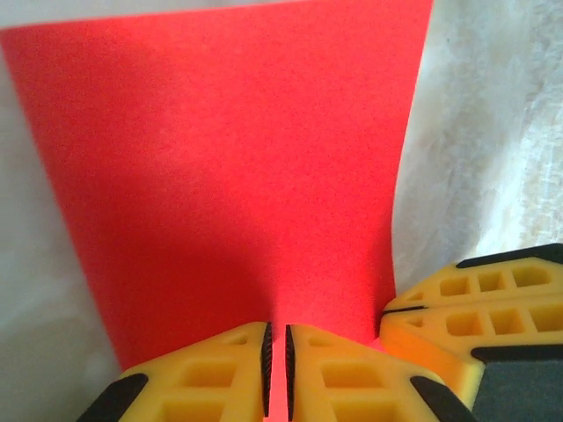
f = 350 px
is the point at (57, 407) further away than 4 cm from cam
Yep
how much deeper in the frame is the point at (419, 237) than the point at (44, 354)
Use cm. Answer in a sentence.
I'd say 8.5 cm.
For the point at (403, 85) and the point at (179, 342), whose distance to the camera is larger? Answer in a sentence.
I think the point at (403, 85).
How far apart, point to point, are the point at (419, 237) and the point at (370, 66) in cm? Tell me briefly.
approx 7.7 cm
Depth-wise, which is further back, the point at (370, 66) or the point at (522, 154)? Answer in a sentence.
The point at (522, 154) is further.
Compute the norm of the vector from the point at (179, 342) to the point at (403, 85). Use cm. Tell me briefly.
Estimated: 10.2 cm.
